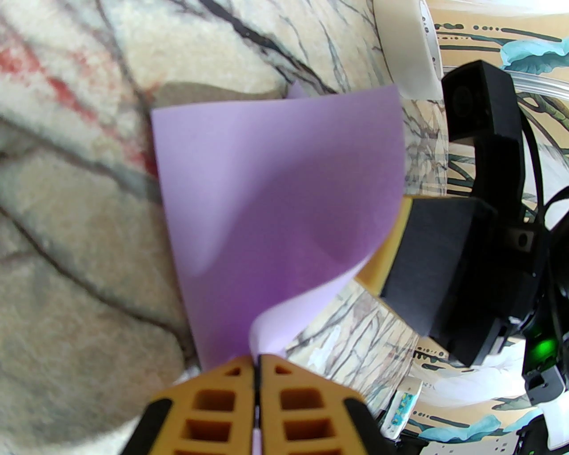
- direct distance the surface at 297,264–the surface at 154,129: 5.9 centimetres
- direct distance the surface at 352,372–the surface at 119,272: 22.9 centimetres
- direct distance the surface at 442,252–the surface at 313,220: 5.3 centimetres
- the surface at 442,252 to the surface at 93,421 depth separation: 3.2 centimetres
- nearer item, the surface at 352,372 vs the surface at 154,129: the surface at 154,129
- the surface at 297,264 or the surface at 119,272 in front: the surface at 119,272
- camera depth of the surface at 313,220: 9.5 centimetres
